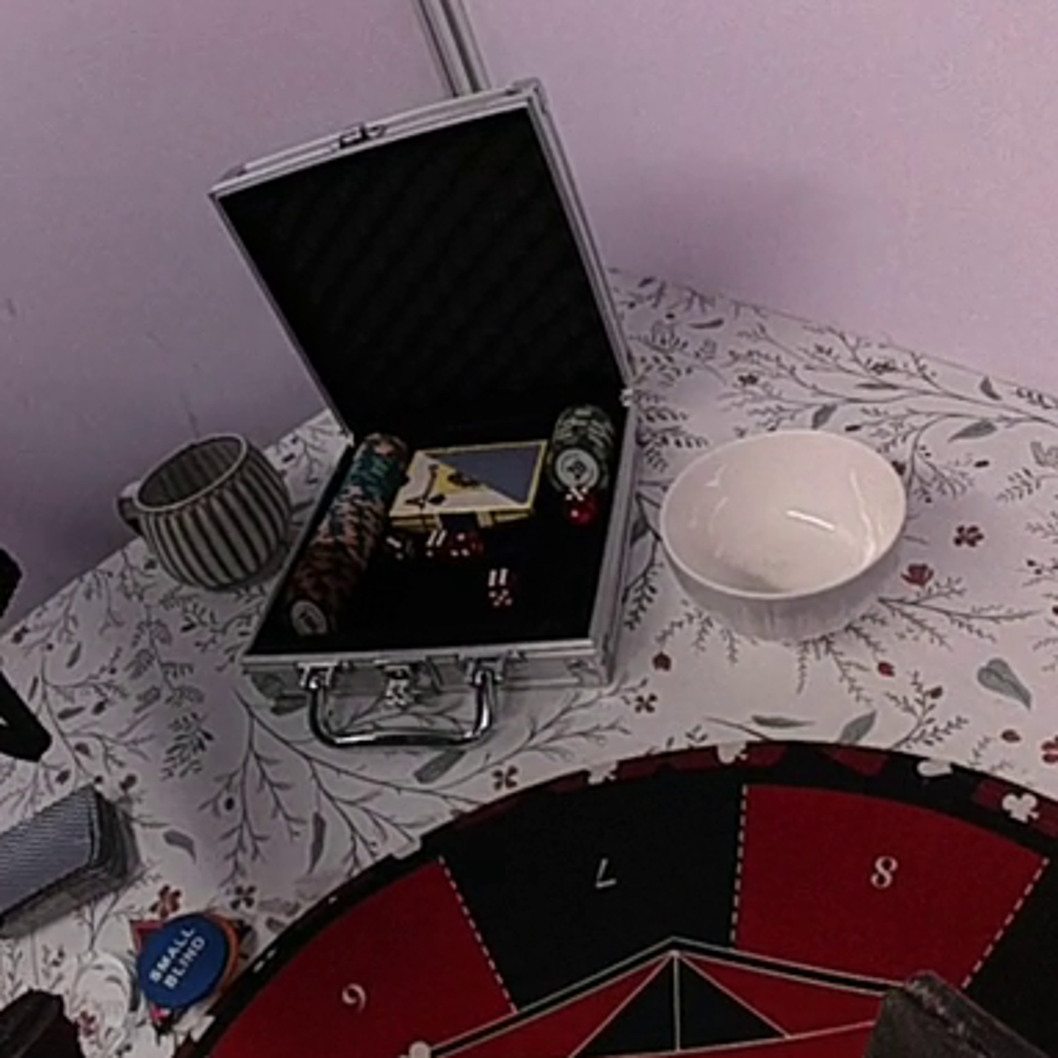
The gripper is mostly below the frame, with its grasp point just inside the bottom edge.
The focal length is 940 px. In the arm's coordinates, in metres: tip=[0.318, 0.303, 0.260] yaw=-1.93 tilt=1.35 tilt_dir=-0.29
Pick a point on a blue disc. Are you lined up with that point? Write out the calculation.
Blue disc: pixel (180, 962)
Going straight down, the gripper lands: below the image
Gap right in the image ≈ -0.212 m
Gap up in the image ≈ 0.154 m
Image right, in the arm's axes = (cos(yaw), sin(yaw)) = (cos(-1.93), sin(-1.93)) = (-0.352, -0.936)
Image up, in the arm's axes = (-sin(yaw), cos(yaw)) = (0.936, -0.352)
Move = gap right * image right + gap up * image up = -0.212 * (-0.352, -0.936) + 0.154 * (0.936, -0.352) = (0.219, 0.144) m
Target = tip + move = (0.318, 0.303) + (0.219, 0.144) = (0.537, 0.447) m
Length of the move = sqrt(0.219^2 + 0.144^2) = 0.262 m
Lined up (within 0.02 m)? 0.262 >= 0.02, so no
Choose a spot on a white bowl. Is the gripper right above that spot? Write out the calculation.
White bowl: pixel (783, 520)
Going straight down, the gripper lands: below the image
Gap right in the image ≈ 0.100 m
Gap up in the image ≈ 0.327 m
Image right, in the arm's axes = (cos(yaw), sin(yaw)) = (cos(-1.93), sin(-1.93)) = (-0.352, -0.936)
Image up, in the arm's axes = (-sin(yaw), cos(yaw)) = (0.936, -0.352)
Move = gap right * image right + gap up * image up = 0.100 * (-0.352, -0.936) + 0.327 * (0.936, -0.352) = (0.271, -0.209) m
Target = tip + move = (0.318, 0.303) + (0.271, -0.209) = (0.589, 0.094) m
Length of the move = sqrt(0.271^2 + (-0.209)^2) = 0.342 m
Lined up (within 0.02 m)? 0.342 >= 0.02, so no
